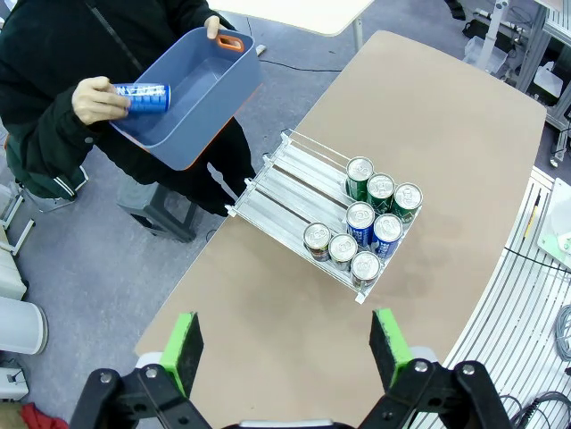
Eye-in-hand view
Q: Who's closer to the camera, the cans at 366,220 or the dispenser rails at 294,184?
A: cans
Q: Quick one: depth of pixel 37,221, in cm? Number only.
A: 212.5
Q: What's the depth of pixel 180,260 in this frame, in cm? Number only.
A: 175.7
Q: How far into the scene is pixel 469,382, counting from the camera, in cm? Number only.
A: 7.9
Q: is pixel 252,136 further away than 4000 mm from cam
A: no
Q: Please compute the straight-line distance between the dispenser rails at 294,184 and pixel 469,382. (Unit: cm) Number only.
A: 69.2
